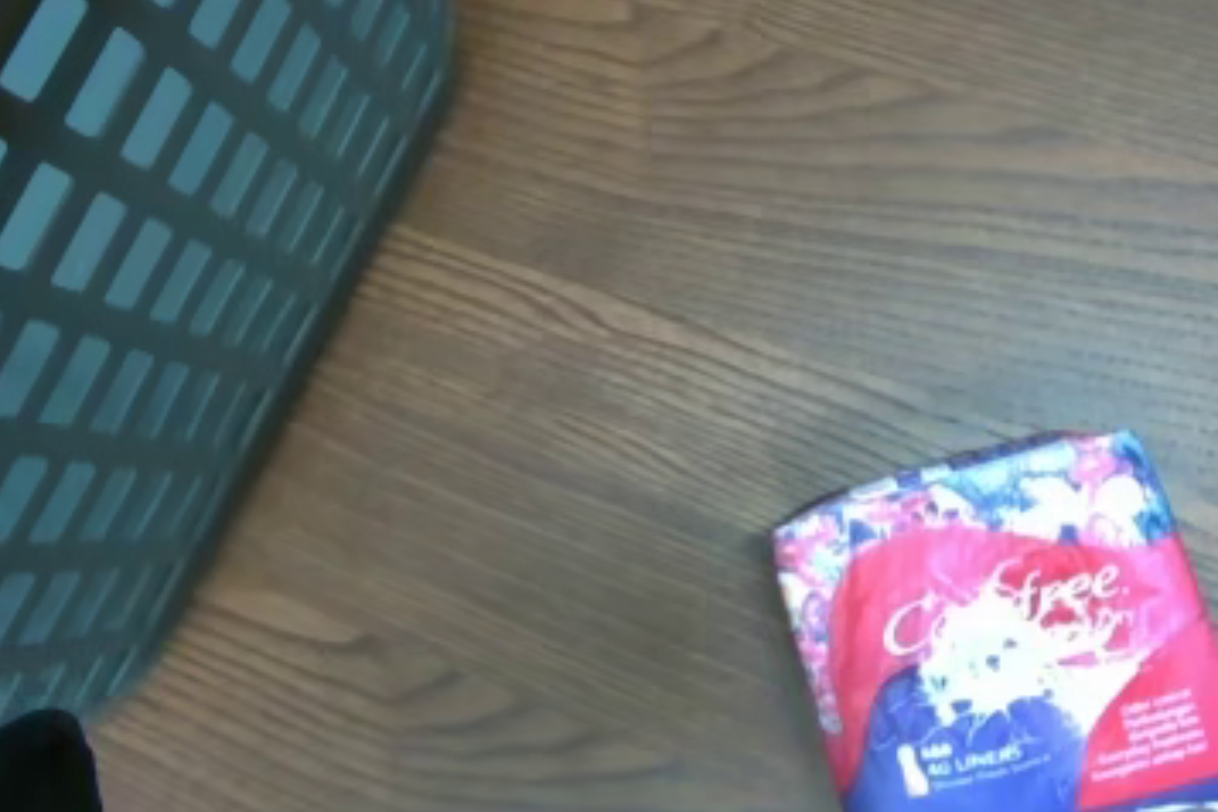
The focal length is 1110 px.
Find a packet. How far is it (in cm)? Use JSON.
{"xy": [1028, 701], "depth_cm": 34.9}
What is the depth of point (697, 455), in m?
0.439
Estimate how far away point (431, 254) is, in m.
0.470
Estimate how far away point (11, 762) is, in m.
0.082
